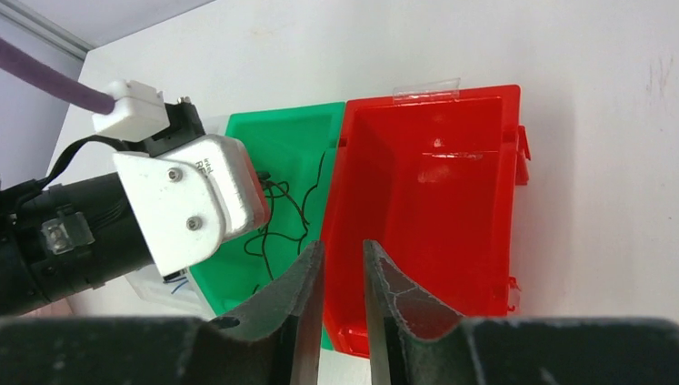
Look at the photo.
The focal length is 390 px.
Weighing pixel (608, 230) against pixel (422, 235) for camera distance, the nearer is pixel (608, 230).
From where the picture was taken, pixel (675, 136) is about 25.1 centimeters away.
The segment joining pixel (381, 194) and pixel (467, 123) has a length of 9.2 centimeters.
The estimated depth of pixel (416, 240) from the camera is 31.2 centimeters.
As far as I can tell, pixel (381, 194) is 32.7 centimeters from the camera.
In camera coordinates, pixel (381, 209) has a depth of 32.7 centimeters.
The distance from the camera to pixel (467, 123) is 27.2 centimeters.
Going straight from pixel (608, 230) to pixel (416, 240) covers 13.0 centimeters.
